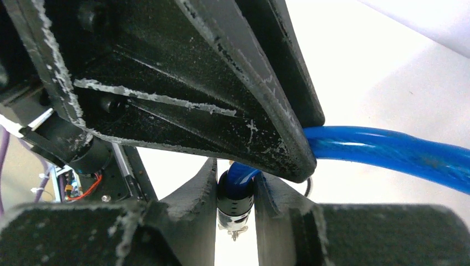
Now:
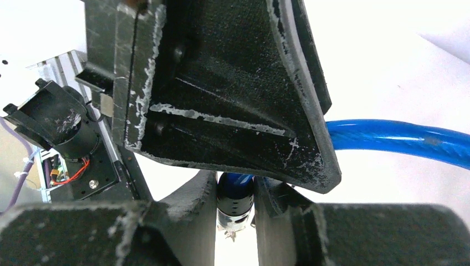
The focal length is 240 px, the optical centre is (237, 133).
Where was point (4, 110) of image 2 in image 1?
[20, 131]
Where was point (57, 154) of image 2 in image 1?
[71, 169]
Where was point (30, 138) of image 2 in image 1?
[44, 157]
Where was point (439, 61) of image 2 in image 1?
[453, 65]
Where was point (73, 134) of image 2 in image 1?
[85, 151]
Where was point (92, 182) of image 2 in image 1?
[104, 197]
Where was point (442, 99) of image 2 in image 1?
[457, 104]
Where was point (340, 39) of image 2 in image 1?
[347, 46]
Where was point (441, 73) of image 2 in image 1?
[455, 77]
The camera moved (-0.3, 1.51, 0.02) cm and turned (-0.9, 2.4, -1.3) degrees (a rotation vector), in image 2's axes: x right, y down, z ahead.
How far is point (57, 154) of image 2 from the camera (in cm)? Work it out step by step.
Same point in image 1: (71, 169)
Lens distortion: small
Corrected for the turn = (71, 169) rotated by (0.9, -2.4, 1.3) degrees = (55, 162)
Shift in y = 162 - 154 = 8 px, too small to triangulate
Depth ≈ 43.2 cm
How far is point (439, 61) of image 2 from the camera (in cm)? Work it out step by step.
Same point in image 1: (453, 65)
Lens distortion: small
Corrected for the turn = (453, 65) rotated by (0.9, -2.4, 1.3) degrees = (438, 68)
Shift in y = 68 - 61 = 7 px, too small to triangulate
Depth ≈ 52.6 cm
